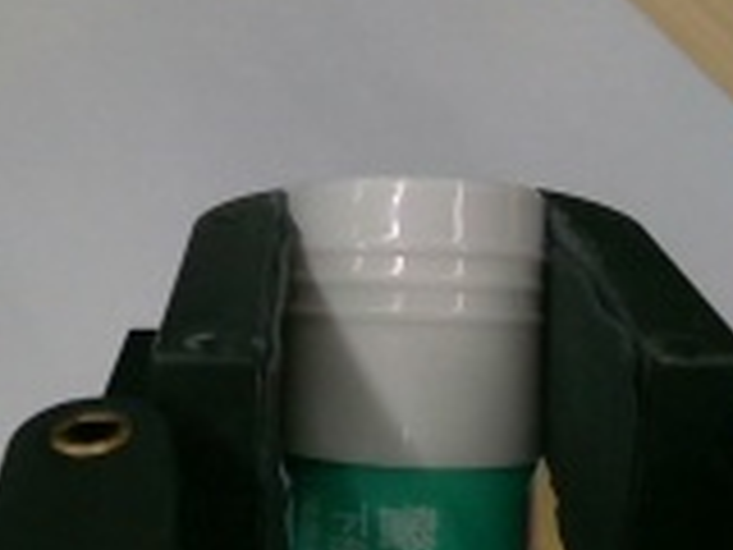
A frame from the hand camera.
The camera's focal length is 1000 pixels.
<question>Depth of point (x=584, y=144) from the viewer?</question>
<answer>About 38.2 cm</answer>
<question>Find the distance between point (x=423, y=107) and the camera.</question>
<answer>About 38.6 cm</answer>
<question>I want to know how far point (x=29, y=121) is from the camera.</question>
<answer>About 37.0 cm</answer>
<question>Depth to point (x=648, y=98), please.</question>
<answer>About 39.6 cm</answer>
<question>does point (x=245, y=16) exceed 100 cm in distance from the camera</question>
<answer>No</answer>
